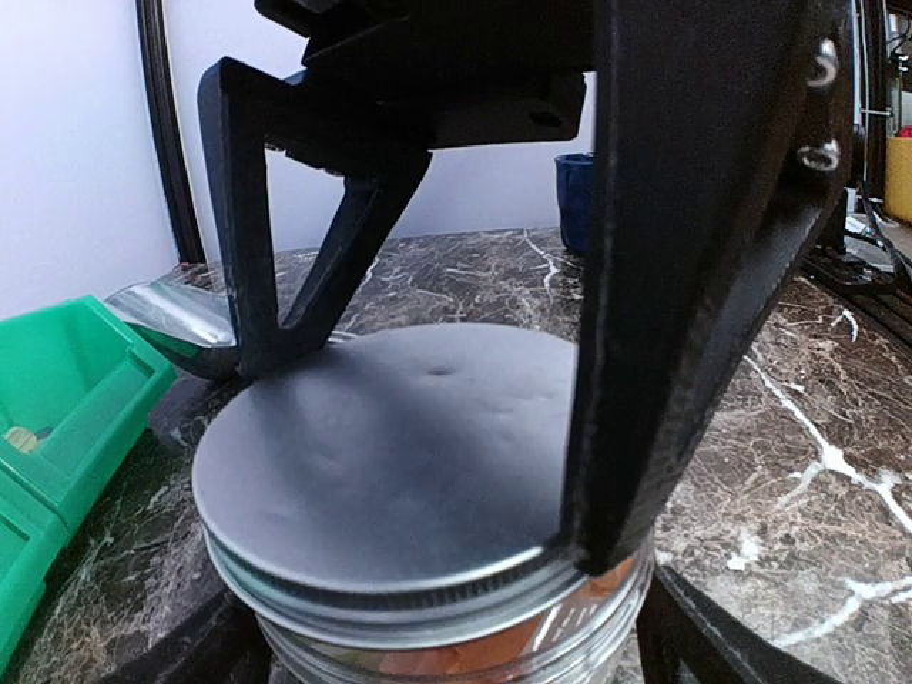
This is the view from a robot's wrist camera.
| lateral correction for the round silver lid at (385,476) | left |
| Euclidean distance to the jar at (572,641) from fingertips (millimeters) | 41 |
